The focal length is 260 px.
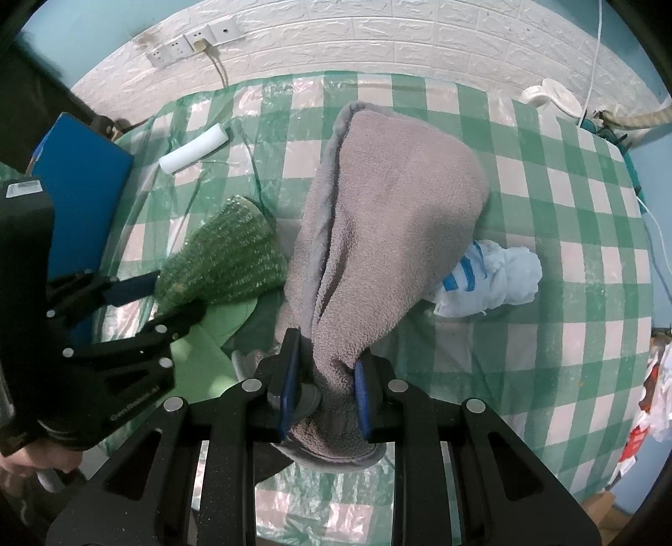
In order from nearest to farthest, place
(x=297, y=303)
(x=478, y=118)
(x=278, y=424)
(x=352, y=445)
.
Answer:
(x=278, y=424), (x=352, y=445), (x=297, y=303), (x=478, y=118)

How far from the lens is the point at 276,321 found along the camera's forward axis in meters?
0.174

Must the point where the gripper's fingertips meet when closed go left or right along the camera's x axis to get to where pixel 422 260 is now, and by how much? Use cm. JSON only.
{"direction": "right", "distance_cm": 4.2}

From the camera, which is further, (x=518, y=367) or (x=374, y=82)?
(x=374, y=82)

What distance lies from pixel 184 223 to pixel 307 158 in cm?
11.7

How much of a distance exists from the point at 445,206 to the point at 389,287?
0.056m

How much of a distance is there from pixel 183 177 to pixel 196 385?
182 mm

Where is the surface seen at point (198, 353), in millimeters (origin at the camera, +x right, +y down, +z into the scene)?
(-96, 62, 174)

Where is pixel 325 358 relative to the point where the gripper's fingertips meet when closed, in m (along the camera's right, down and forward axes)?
(-0.001, -0.002, -0.031)

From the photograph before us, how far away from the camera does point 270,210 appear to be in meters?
0.191

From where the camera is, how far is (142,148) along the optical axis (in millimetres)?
212

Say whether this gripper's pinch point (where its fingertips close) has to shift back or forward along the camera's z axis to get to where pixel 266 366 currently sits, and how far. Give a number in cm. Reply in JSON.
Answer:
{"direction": "back", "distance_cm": 3.8}

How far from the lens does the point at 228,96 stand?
20.0 centimetres

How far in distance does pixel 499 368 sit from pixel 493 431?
0.407ft

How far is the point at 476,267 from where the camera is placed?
4.84 inches

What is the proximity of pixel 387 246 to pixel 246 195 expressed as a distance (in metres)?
0.131

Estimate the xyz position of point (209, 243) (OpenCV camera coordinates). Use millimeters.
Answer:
(-75, -19, 156)

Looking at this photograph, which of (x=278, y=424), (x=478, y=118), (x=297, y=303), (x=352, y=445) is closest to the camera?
(x=278, y=424)

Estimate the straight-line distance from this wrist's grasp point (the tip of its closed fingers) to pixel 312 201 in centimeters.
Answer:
7.6

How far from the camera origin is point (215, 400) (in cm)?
7.4

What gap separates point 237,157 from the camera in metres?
0.201

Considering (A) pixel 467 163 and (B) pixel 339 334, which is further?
(A) pixel 467 163

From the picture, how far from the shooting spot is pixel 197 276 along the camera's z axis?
0.154 meters

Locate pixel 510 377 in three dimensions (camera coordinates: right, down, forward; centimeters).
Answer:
(13.5, 7.7, 14.2)

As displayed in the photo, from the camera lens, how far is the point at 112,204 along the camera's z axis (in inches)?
7.83

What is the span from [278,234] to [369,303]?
10.9 cm

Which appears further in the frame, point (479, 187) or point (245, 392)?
point (479, 187)
